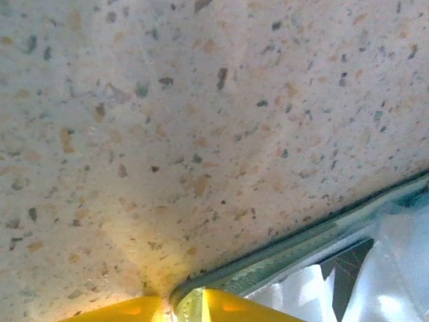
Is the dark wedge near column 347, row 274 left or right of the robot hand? Right.
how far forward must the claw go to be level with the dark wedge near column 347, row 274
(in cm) 1.9cm.
